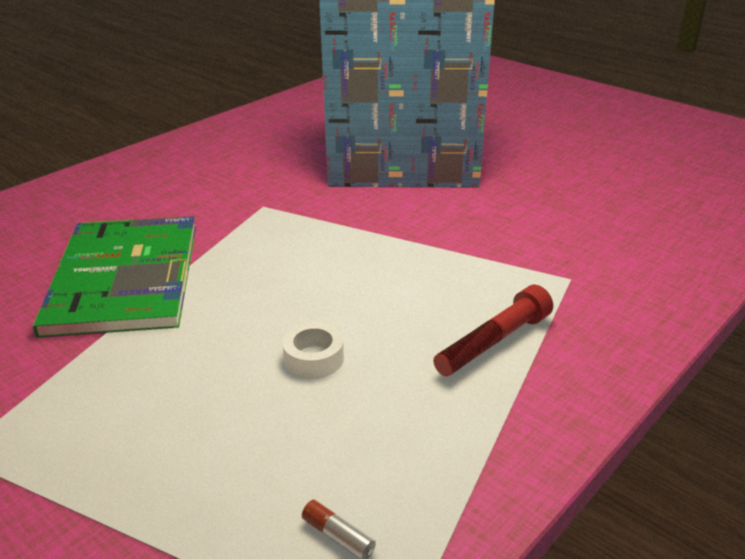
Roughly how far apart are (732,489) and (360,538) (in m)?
1.052

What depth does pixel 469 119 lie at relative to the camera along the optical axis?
0.829m

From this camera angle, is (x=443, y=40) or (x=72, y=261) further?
(x=443, y=40)

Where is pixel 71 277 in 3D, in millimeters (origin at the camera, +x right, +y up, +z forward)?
(-277, 2, 701)

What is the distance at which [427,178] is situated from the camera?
2.854ft

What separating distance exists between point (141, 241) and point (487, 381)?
37.5cm

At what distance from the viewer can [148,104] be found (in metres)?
2.792

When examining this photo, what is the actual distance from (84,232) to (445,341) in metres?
0.388

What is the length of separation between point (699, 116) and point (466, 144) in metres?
0.411

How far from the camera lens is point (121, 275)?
70.3 centimetres

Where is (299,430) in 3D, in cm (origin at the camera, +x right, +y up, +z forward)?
(-5.4, -11.0, 55.5)

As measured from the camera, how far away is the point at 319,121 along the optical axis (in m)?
1.044

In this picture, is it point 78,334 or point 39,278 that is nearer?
point 78,334

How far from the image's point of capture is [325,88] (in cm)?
81.4

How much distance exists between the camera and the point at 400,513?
19.38 inches

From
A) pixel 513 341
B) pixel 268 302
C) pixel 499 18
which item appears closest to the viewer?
pixel 513 341

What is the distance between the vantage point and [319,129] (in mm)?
1021

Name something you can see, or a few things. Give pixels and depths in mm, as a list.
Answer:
- book (119,278): 699 mm
- battery (338,529): 466 mm
